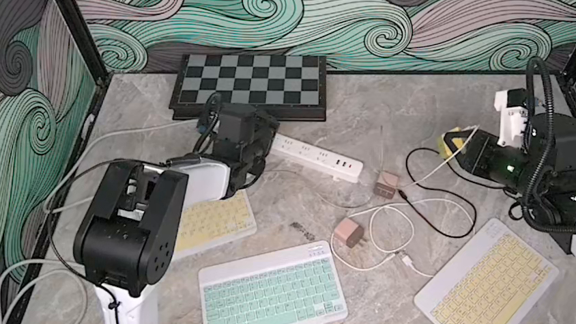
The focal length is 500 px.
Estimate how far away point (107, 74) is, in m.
1.268
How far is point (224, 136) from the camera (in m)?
0.821
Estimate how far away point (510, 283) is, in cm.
89.2
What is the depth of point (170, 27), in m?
1.153
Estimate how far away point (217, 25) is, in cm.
119.1
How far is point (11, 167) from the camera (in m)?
0.924
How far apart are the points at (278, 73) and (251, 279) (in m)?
0.494
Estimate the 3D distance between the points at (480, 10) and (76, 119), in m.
0.983
